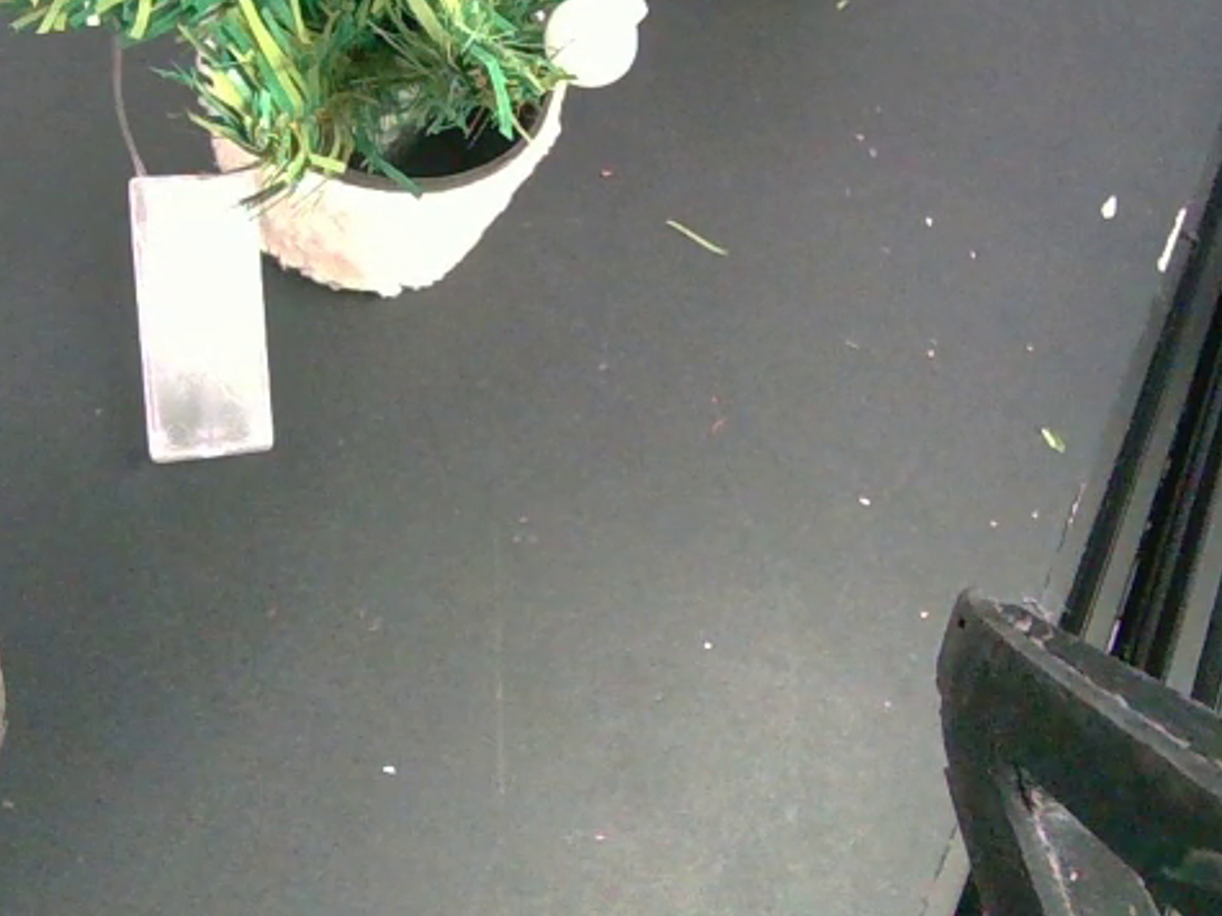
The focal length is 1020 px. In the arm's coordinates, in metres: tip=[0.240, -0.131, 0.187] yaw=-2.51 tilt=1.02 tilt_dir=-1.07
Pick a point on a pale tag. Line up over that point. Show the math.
Pale tag: at (199, 294)
Where the gripper would land: (317, 826)
Gap right in the image ≈ -0.047 m
Gap up in the image ≈ 0.126 m
Image right, in the arm's axes = (cos(yaw), sin(yaw)) = (cos(-2.51), sin(-2.51)) = (-0.807, -0.590)
Image up, in the arm's axes = (-sin(yaw), cos(yaw)) = (0.590, -0.807)
Move = gap right × image right + gap up × image up = -0.047 × (-0.807, -0.590) + 0.126 × (0.590, -0.807) = (0.112, -0.074) m
Target = tip + move = (0.240, -0.131) + (0.112, -0.074) = (0.352, -0.205) m
Length of the move = √(0.112² + (-0.074)²) = 0.134 m
Lined up to begin with (within 0.02 m)? 0.134 ≥ 0.02, so no
